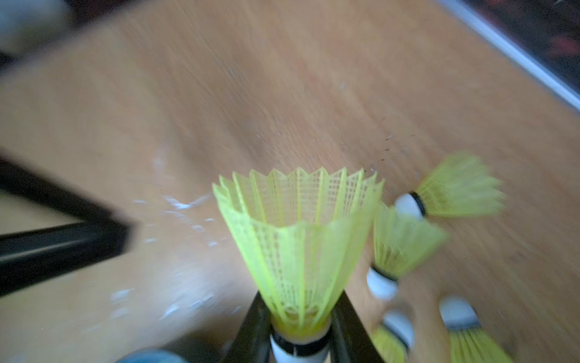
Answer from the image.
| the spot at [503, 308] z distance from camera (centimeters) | 20 |
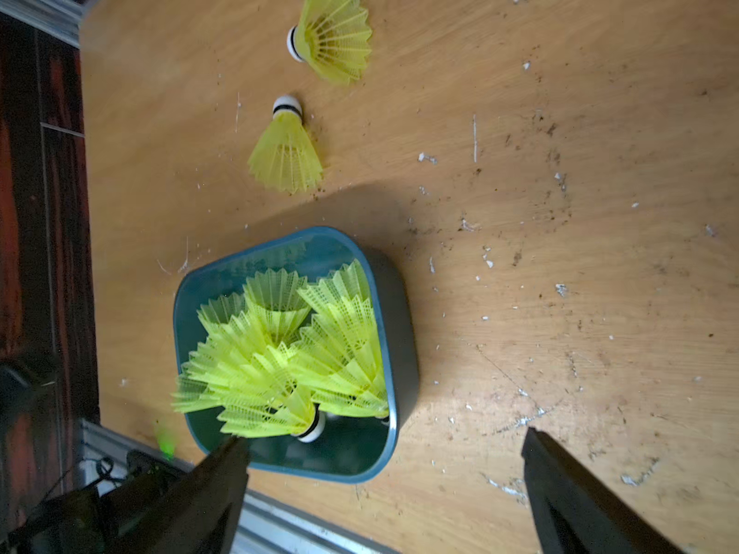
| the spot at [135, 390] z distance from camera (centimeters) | 51 |
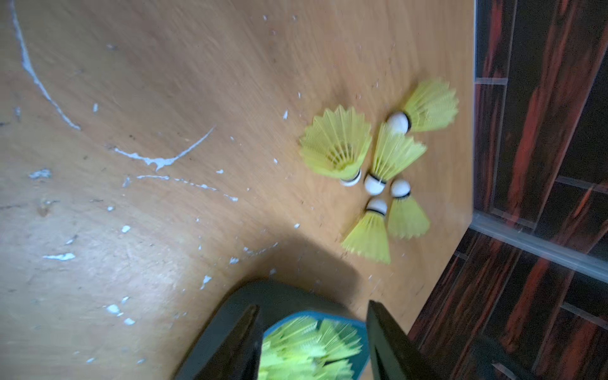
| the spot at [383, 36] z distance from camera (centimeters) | 24 |
